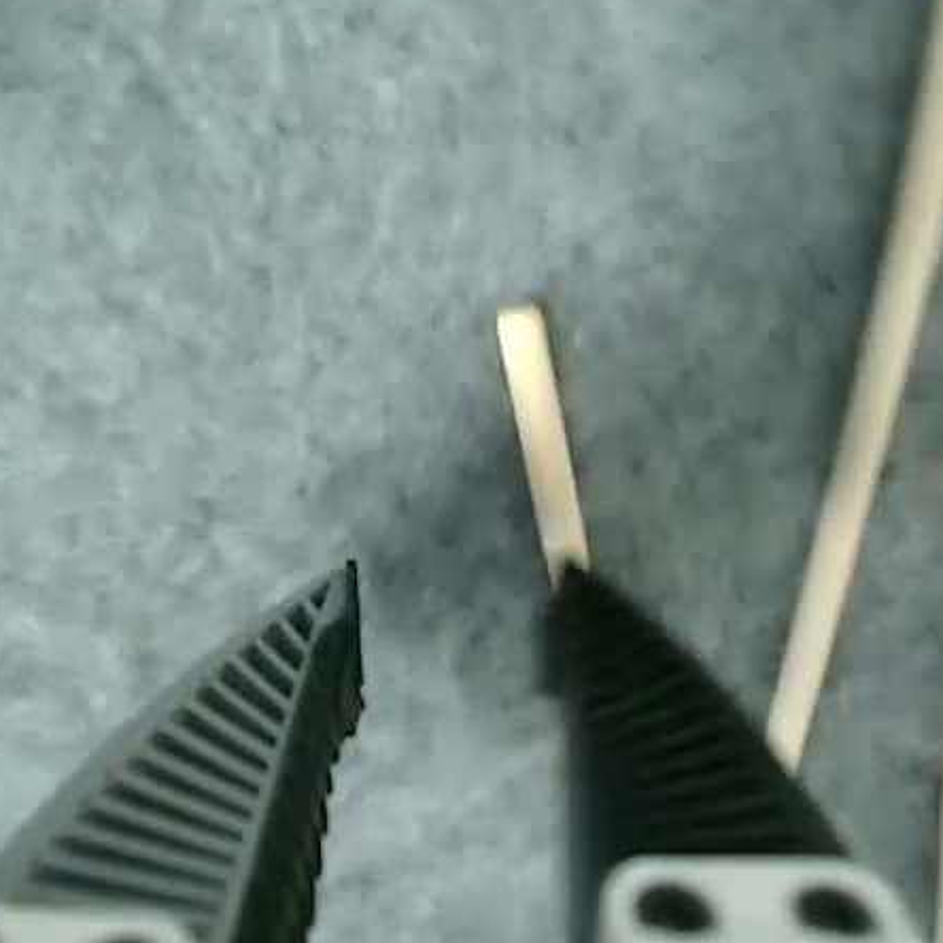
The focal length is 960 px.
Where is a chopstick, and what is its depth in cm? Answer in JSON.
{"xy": [525, 430], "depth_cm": 12.5}
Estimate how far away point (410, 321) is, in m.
0.122
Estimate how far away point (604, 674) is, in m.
0.105
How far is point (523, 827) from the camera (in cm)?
14.9
